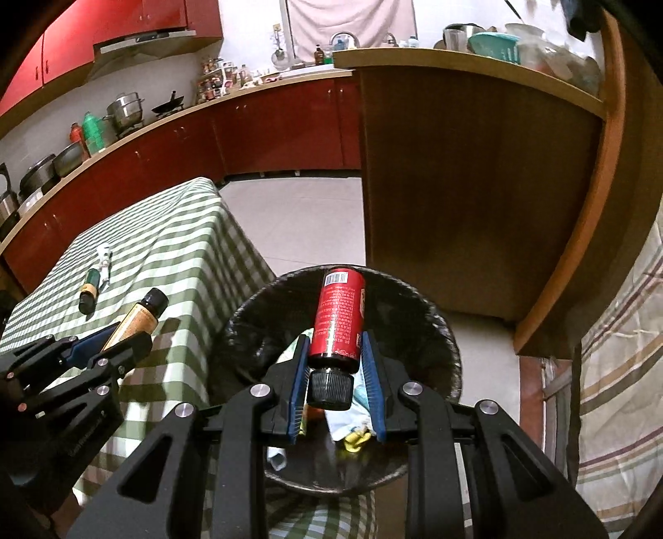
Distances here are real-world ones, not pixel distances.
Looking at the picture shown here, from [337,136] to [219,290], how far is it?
1559mm

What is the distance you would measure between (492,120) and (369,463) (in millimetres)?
561

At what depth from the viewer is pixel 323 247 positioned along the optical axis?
118.2 centimetres

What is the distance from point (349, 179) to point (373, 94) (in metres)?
1.335

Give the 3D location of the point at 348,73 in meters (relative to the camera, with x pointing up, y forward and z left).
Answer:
(1.217, 1.137, -0.077)

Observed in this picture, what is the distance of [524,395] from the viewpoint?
1.851ft

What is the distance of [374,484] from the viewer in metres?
0.132

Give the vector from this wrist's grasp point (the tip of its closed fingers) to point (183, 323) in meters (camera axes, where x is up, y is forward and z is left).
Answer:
(0.003, 0.038, 0.116)

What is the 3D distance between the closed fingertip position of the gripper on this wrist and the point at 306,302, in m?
0.159

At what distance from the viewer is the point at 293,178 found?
1.820 meters

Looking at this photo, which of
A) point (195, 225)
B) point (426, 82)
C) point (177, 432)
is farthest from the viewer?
point (426, 82)

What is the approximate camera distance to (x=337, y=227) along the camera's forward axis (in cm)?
127.7

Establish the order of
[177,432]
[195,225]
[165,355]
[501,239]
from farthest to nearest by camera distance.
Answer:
[501,239] > [195,225] > [165,355] > [177,432]

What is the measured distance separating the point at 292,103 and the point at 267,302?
1.626 m

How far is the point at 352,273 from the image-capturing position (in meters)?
0.131

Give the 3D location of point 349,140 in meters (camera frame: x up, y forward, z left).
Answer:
(0.901, 1.479, -0.093)

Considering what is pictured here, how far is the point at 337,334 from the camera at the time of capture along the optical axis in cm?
11.1

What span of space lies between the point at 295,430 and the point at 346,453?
161 millimetres

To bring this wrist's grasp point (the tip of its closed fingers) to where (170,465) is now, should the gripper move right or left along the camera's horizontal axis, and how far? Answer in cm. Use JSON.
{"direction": "left", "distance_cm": 4.2}

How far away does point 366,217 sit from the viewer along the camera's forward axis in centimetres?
62.6

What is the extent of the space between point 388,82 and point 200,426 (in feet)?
1.764

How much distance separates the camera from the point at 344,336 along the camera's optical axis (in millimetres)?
110

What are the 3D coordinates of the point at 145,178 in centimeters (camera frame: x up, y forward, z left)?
(62.9, 115.9, 117.2)

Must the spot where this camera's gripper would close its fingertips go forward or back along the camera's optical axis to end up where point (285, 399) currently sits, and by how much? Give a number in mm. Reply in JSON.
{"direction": "back", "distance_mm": 55}

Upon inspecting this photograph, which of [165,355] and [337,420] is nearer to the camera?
[165,355]

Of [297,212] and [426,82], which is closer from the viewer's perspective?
[426,82]

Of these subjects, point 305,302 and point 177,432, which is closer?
point 177,432
